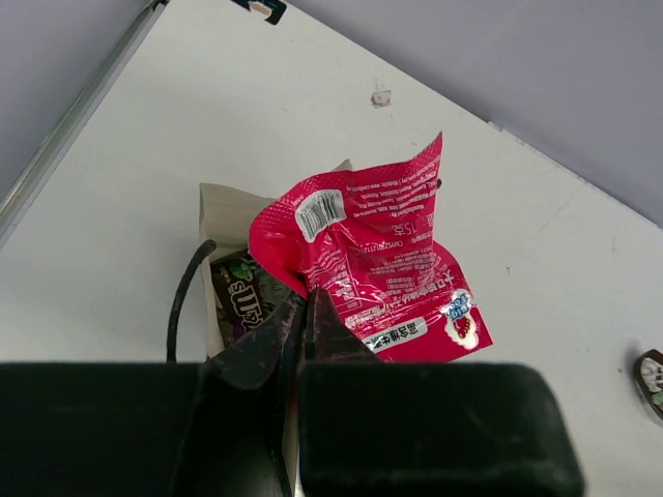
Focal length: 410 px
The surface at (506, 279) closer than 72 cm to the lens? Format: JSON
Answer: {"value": true}
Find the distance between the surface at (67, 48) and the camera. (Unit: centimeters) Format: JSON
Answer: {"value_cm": 40.4}
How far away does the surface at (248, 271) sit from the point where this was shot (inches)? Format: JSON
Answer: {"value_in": 15.3}
